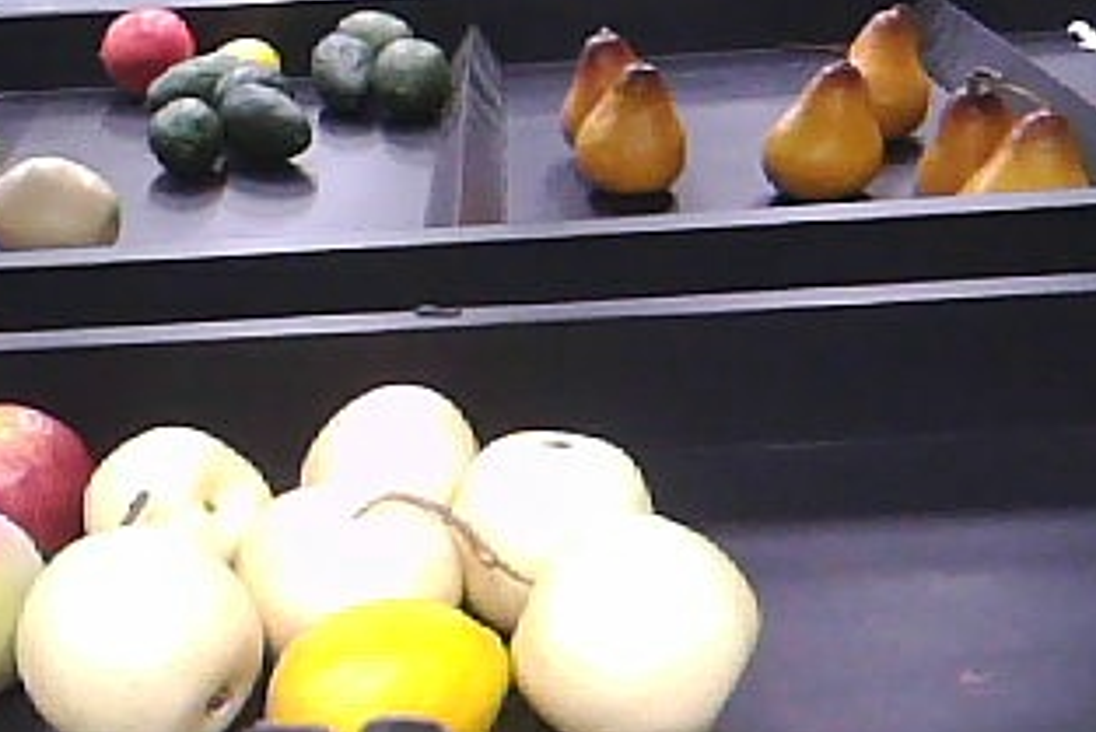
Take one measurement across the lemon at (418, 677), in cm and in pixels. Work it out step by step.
Physical size ≈ 8.2 cm
Edge pixels: (271, 717), (505, 655)
Size in the image = √((505 - 271)² + (717 - 655)²) = 242 px
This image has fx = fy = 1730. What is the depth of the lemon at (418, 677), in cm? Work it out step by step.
Depth = focal length · physical size / size in the image = 1730 · 8.2 / 242 = 58.6 cm
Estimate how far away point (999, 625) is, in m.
0.66
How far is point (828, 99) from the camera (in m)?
1.12
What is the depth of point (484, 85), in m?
1.40
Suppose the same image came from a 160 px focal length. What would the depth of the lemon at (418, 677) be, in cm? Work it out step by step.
Depth = focal length · physical size / size in the image = 160 · 8.2 / 242 = 5.4 cm
